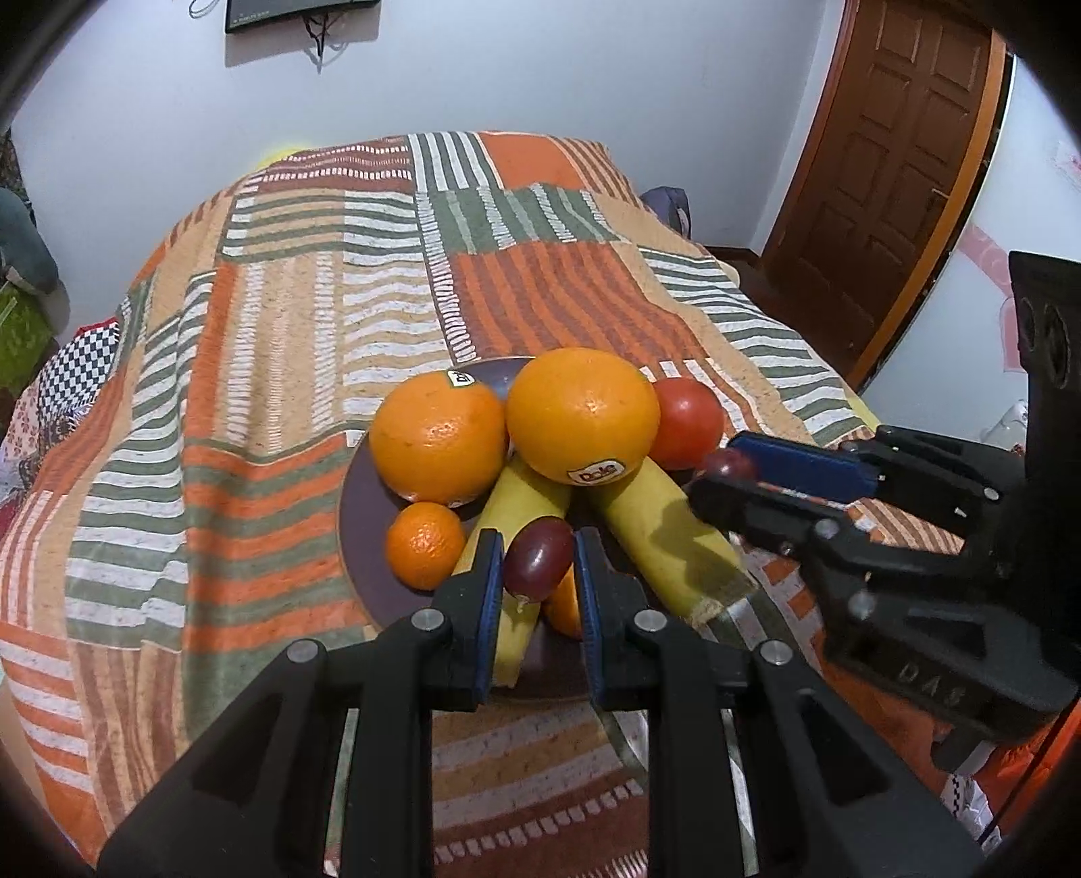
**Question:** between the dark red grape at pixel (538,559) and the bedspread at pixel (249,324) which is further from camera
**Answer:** Probably the bedspread.

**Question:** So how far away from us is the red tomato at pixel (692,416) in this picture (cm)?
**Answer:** That's 19 cm.

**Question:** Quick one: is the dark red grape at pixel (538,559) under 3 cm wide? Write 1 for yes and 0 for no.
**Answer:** 1

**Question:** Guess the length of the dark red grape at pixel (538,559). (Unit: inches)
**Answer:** I'd guess 1 in.

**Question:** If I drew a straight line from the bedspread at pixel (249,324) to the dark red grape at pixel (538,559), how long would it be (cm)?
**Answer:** That's roughly 28 cm.

